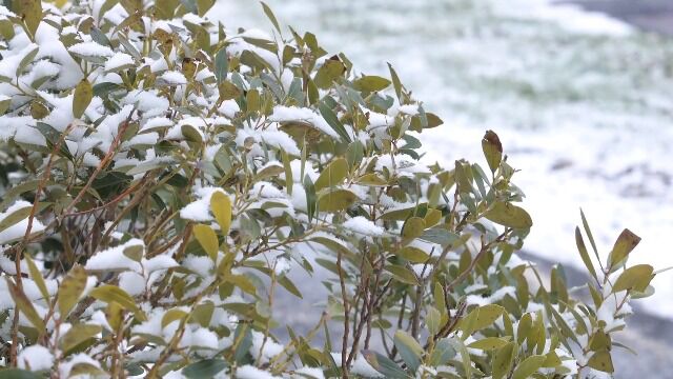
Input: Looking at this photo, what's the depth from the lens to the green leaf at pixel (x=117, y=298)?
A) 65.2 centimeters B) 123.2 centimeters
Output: B)
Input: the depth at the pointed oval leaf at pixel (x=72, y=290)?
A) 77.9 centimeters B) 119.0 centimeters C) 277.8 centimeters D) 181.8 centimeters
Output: B)
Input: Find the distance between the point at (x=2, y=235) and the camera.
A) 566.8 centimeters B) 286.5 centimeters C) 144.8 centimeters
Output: C)
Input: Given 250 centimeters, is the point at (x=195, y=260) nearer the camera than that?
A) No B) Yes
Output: B)
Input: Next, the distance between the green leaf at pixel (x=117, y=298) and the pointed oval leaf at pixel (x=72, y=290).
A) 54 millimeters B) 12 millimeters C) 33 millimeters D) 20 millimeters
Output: A)
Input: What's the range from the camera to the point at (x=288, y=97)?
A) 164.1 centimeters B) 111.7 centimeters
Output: A)
